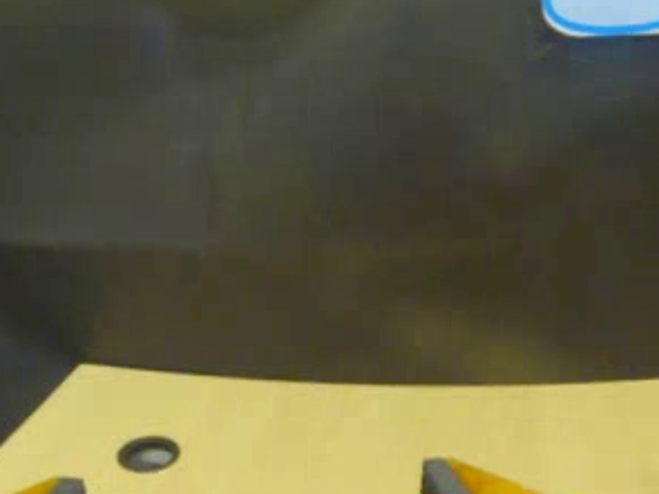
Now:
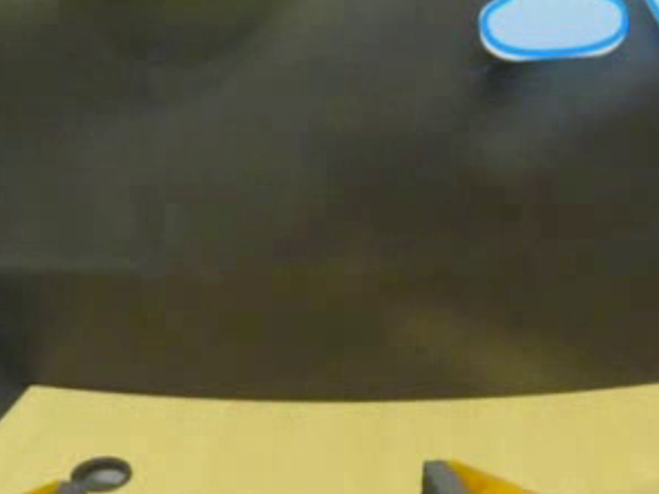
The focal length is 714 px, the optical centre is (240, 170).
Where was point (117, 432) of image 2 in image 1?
[167, 411]
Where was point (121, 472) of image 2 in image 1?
[168, 452]
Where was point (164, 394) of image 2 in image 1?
[217, 374]
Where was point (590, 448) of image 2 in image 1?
[645, 438]
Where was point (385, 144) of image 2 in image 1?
[446, 121]
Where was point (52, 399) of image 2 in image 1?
[103, 377]
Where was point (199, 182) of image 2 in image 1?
[258, 158]
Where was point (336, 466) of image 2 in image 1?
[389, 447]
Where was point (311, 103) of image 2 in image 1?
[372, 79]
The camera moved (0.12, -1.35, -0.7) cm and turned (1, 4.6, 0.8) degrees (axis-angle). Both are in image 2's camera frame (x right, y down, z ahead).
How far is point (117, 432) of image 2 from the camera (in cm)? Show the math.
Match in image 1: (167, 411)
Lens distortion: too large to triangulate
Depth by eye ≈ 66.8 cm
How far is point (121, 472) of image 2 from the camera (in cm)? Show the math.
Match in image 1: (168, 452)
Lens distortion: too large to triangulate
Depth by eye ≈ 59.9 cm
